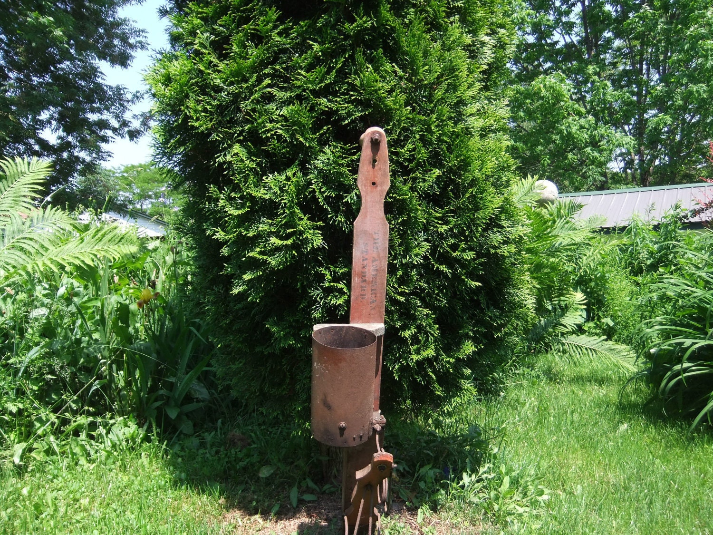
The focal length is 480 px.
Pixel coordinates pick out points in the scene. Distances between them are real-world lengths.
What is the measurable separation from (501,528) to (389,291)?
1.36 metres

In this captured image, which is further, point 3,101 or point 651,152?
point 651,152

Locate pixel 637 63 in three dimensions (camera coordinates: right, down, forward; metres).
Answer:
(12.01, -8.71, 20.41)

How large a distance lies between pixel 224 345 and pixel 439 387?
1204 mm

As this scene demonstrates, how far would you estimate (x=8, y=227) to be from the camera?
9.89 feet

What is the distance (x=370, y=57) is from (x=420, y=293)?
120 cm

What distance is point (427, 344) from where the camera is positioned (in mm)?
2406

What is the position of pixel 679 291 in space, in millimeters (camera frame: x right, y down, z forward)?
(2638, 198, 3906)

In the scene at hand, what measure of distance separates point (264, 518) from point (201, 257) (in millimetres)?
1453

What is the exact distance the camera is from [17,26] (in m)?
12.6

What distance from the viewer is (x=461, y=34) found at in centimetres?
255

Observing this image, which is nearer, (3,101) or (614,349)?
(614,349)

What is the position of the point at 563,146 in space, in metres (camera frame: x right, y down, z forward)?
(7.88, -4.58, 18.12)

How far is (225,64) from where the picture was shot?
7.63 feet

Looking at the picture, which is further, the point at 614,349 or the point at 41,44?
the point at 41,44

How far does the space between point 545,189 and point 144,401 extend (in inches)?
228

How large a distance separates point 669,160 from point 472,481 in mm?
22184

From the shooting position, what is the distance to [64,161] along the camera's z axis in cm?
1616

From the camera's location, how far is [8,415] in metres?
3.04

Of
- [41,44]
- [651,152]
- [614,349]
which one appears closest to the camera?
[614,349]

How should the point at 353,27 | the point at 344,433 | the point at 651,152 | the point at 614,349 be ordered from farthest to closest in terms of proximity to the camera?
1. the point at 651,152
2. the point at 614,349
3. the point at 353,27
4. the point at 344,433

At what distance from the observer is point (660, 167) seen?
20.5m

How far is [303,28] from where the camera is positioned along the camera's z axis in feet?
7.61
